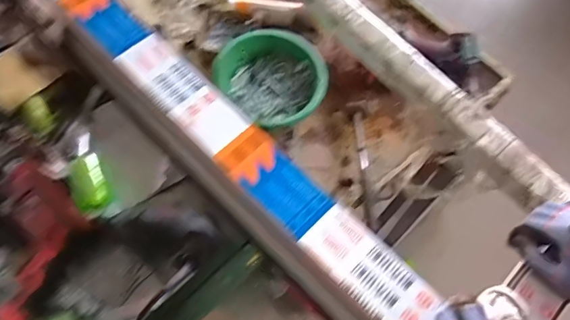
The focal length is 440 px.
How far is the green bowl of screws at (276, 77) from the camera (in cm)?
89.9
